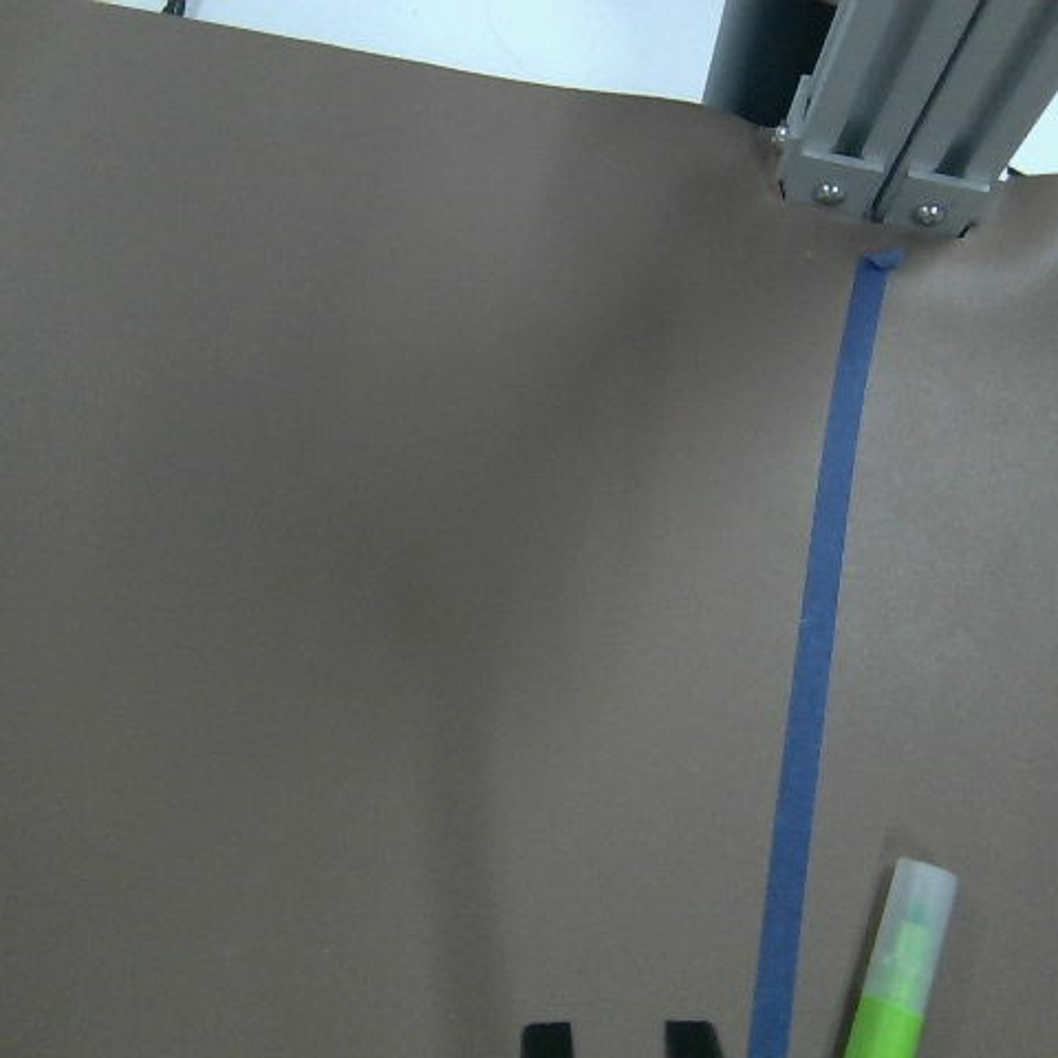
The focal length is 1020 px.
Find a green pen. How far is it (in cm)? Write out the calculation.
Pixel: (887, 1026)
Edge pixels: (871, 956), (933, 972)
Apparent size = sqrt((933 - 871)**2 + (972 - 956)**2) = 64 px
Physical size ~ 1.5 cm
Depth = focal length * physical size / apparent size = 1020 * 1.5 / 64 = 23.9 cm
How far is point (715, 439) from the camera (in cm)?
31.2
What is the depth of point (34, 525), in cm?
29.4
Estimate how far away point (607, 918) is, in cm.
26.5
